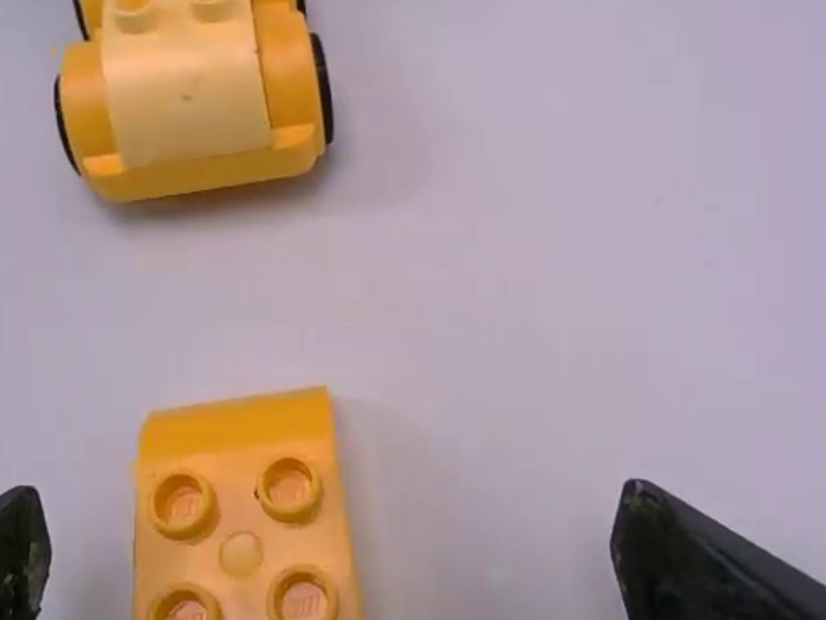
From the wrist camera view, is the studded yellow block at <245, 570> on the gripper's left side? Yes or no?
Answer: Yes
